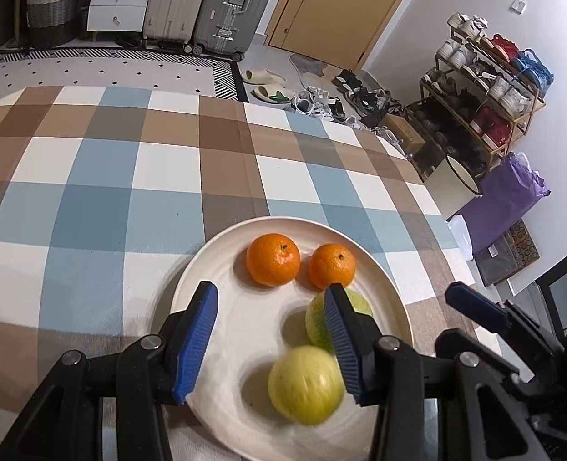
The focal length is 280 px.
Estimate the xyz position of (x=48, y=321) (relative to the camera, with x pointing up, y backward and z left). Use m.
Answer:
(-0.065, -0.132, 0.157)

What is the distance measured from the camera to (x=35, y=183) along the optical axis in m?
0.175

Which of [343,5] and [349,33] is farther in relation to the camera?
[349,33]

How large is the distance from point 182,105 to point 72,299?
0.866 ft

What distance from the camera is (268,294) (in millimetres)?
215

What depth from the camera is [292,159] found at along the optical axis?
0.334 m

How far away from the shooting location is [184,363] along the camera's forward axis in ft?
0.243

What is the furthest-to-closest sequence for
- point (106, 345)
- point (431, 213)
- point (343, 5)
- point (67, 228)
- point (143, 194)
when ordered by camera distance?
point (343, 5), point (431, 213), point (143, 194), point (67, 228), point (106, 345)

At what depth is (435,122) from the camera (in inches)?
55.56

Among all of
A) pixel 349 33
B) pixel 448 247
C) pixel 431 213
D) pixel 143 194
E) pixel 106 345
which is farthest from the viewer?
pixel 349 33

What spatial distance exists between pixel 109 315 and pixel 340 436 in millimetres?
186

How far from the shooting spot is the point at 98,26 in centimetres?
98.0

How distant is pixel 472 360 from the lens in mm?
66

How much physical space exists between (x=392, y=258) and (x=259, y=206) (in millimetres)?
164

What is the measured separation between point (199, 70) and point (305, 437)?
152.8cm

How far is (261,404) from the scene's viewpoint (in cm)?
16.4

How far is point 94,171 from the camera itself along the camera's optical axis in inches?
8.32

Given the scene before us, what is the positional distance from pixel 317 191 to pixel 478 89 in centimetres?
146.8

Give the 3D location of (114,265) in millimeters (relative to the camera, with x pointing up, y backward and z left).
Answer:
(-27, -179, 124)

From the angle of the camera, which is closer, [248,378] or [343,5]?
[248,378]

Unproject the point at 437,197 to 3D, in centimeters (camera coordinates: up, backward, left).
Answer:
(14.9, -117.3, -72.9)

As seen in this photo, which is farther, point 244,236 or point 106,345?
point 244,236

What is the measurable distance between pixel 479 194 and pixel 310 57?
177.9 centimetres
